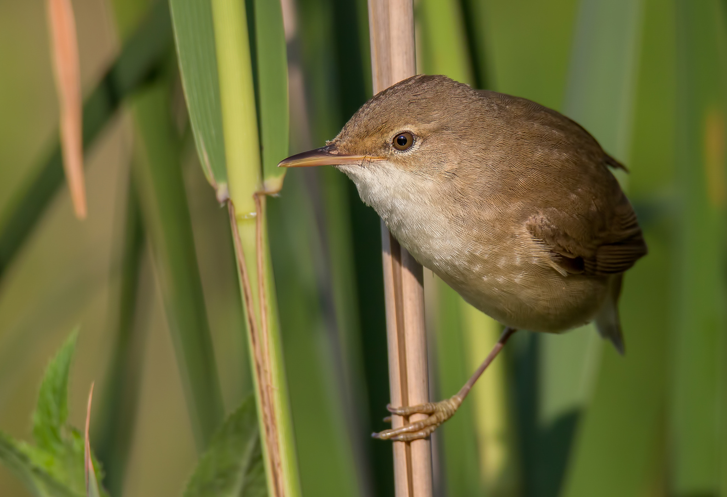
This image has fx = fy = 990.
Q: How far does the camera sit from the small brown bird?
A. 0.19 m
B. 0.36 m
C. 0.10 m
D. 0.66 m
A: A
Q: Estimate how far the spot at pixel column 470, row 286 lies from the spot at pixel column 657, row 292 in the physical scene.
A. 0.05 m
B. 0.09 m
A: B
Q: For the spot at pixel column 538, row 176 and the spot at pixel column 657, row 292, whose distance to the camera is larger?
A. the spot at pixel column 657, row 292
B. the spot at pixel column 538, row 176
A: A
Q: What is the depth separation between the spot at pixel column 197, row 43 and the spot at pixel column 470, row 286, the farther of the two?
A. 0.04 m
B. 0.17 m
C. 0.10 m
D. 0.06 m
A: A
